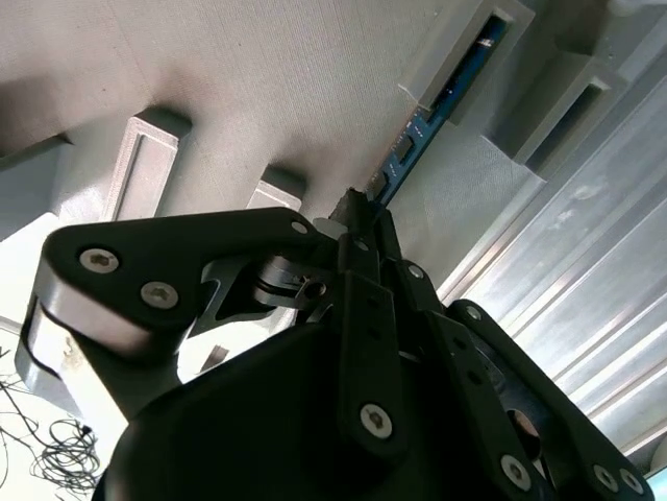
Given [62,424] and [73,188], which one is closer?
[73,188]

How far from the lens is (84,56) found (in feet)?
0.46

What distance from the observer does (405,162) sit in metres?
0.14

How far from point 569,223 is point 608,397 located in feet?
0.39

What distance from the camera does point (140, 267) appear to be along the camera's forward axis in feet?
0.26

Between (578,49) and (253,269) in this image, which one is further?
(578,49)

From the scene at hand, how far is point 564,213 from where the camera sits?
0.562 feet

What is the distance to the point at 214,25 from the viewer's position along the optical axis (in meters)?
0.13

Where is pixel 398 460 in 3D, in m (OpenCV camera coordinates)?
(0.010, 0.033, 0.063)

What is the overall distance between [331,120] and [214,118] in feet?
0.14

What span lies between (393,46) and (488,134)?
0.152 feet

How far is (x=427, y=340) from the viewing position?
0.10 metres

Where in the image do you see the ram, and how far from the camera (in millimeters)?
[406,150], 142 millimeters

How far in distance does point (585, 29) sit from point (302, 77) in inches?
3.69

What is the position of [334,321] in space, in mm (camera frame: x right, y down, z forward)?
(0, 16, 91)

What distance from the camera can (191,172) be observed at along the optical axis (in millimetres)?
159

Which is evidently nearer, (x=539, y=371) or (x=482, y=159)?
(x=539, y=371)

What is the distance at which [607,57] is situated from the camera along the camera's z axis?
13.8 centimetres
